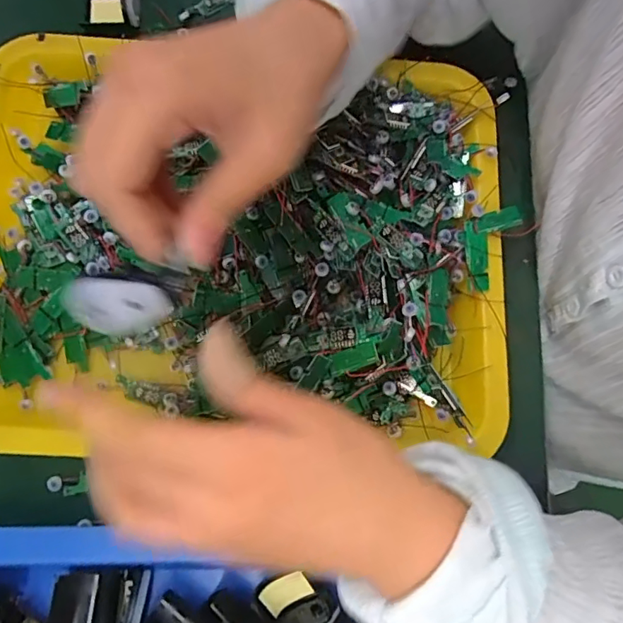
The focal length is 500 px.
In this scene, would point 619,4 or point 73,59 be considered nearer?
point 619,4

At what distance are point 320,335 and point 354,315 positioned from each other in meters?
0.027

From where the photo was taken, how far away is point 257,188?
0.611 feet

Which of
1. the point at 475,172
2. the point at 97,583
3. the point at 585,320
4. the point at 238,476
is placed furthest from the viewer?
the point at 475,172

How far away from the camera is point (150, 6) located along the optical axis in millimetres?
357

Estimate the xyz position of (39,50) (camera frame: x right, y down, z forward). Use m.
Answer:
(-0.177, -0.170, 0.322)

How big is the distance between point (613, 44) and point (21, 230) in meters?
0.337

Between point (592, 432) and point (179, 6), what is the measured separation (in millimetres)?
409

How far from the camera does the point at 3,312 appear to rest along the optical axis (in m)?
0.295

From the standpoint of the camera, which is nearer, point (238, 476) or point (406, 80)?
point (238, 476)

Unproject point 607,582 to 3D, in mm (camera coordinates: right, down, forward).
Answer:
(120, 110, 203)

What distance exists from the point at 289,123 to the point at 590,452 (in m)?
0.268

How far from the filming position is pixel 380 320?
0.287 m

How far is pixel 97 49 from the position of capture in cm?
32.1

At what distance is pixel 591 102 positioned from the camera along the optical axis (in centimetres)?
24.3

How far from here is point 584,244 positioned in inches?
10.37

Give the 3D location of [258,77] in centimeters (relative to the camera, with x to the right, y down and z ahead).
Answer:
(-1.8, -8.0, 17.0)

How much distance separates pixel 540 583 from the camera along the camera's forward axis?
0.588 ft

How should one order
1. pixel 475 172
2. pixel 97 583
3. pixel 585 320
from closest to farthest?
pixel 97 583 → pixel 585 320 → pixel 475 172

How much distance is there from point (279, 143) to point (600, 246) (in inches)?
7.07

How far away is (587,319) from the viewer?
0.280 meters

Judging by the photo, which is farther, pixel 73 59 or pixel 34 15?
pixel 34 15
